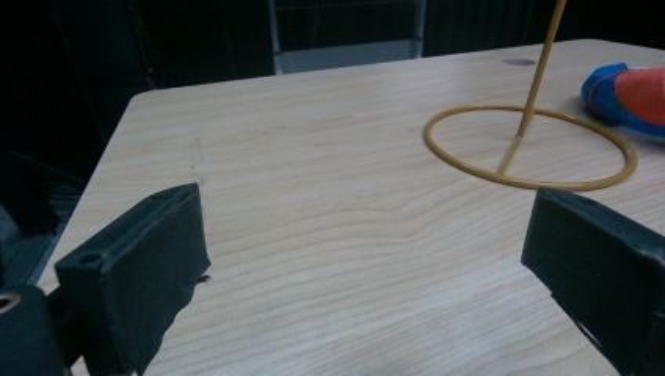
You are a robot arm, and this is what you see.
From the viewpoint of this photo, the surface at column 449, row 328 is 147 millimetres away.
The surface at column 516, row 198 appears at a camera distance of 224 millimetres.
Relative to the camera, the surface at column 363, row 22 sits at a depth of 1817 millimetres.
